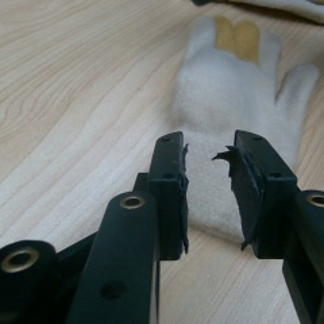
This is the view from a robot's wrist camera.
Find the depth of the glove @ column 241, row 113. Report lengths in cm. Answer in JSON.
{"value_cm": 18.3}
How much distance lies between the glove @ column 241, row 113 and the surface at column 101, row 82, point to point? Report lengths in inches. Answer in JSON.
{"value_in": 3.9}
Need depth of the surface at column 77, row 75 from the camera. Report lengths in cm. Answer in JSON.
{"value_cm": 21.4}
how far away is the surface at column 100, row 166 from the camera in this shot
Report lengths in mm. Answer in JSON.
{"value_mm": 175}
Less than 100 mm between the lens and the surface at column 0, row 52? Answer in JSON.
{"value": false}
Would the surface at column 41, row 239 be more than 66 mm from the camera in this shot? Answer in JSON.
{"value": true}
